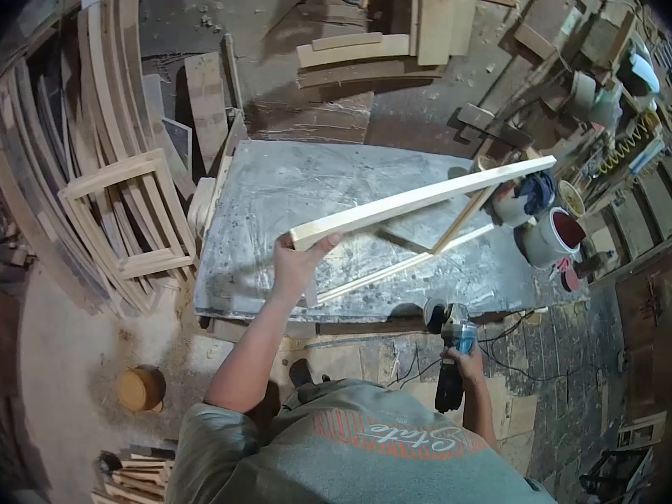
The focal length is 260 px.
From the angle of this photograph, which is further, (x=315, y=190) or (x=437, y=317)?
(x=315, y=190)

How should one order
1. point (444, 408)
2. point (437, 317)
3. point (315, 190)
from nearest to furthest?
point (444, 408)
point (437, 317)
point (315, 190)

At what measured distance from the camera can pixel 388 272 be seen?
73.0 centimetres

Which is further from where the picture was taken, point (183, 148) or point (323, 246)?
point (183, 148)

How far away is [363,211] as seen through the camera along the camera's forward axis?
35.3 cm

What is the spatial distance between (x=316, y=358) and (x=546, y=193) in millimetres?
1240

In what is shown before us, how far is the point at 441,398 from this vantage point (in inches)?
18.34

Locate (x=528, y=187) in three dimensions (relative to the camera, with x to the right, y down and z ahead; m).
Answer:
(0.626, -0.213, 0.666)

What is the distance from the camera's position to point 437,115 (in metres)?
0.981

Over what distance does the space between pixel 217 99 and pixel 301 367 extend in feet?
4.216

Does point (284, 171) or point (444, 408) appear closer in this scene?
point (444, 408)

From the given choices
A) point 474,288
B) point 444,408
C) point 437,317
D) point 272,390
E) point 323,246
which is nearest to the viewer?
point 323,246

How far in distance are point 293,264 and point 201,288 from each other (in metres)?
0.459

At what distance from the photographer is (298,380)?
46.32 inches

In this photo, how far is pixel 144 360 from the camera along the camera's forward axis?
0.815m

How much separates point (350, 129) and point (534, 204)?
80.6 centimetres

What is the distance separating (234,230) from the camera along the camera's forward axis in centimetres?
74.6

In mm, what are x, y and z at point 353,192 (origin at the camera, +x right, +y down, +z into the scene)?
(57, -194, 838)

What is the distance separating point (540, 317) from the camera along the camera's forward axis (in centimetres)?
137.8

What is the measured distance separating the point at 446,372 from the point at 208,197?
0.854 metres

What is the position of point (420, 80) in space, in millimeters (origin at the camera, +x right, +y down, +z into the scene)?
(319, -656, 808)

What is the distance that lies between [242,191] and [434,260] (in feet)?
2.108

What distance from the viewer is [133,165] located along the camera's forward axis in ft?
1.808
